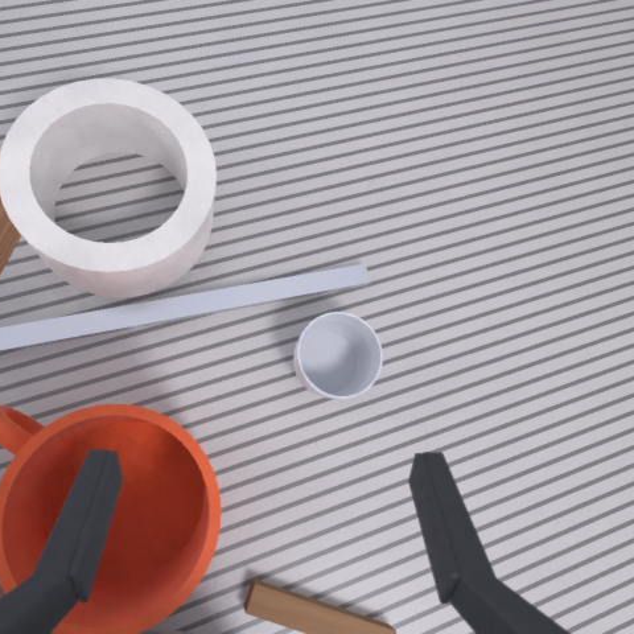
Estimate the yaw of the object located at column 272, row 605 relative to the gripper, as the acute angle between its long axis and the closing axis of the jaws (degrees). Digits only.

19

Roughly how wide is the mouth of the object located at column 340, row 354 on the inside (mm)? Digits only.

44

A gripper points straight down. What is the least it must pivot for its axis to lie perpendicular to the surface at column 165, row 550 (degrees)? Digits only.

0

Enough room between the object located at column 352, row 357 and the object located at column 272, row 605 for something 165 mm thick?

No.

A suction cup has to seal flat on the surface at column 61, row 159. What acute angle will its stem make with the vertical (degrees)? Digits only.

90

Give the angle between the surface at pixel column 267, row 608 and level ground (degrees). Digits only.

0

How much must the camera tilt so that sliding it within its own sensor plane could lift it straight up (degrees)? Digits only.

71

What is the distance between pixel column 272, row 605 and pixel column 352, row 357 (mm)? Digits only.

137

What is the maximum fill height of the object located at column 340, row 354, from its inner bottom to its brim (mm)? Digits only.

30

